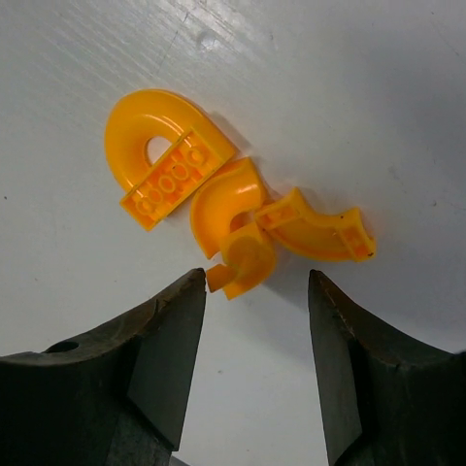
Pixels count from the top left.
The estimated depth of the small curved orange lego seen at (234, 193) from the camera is 13 cm.
